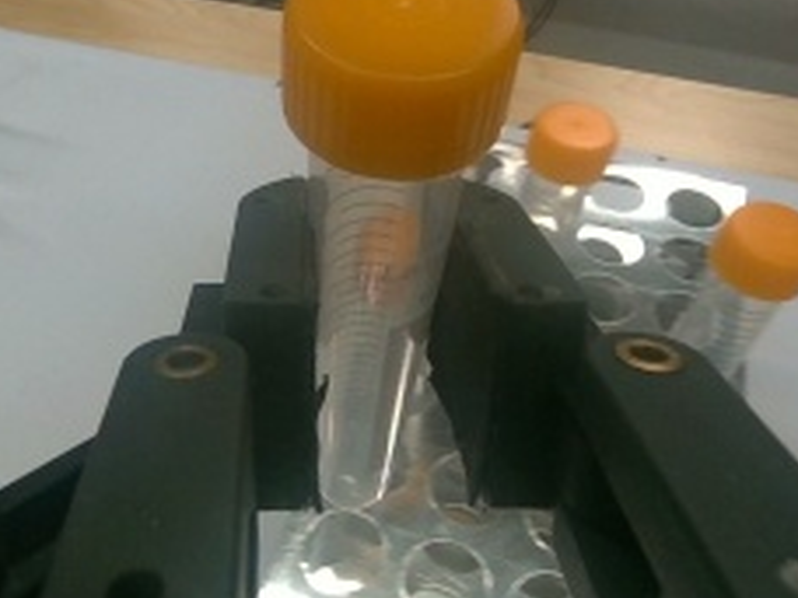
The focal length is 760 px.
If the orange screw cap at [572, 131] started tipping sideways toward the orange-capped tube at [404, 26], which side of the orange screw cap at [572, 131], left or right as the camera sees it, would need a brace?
left

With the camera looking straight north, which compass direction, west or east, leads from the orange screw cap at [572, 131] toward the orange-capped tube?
west

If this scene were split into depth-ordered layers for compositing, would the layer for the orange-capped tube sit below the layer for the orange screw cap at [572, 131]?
no

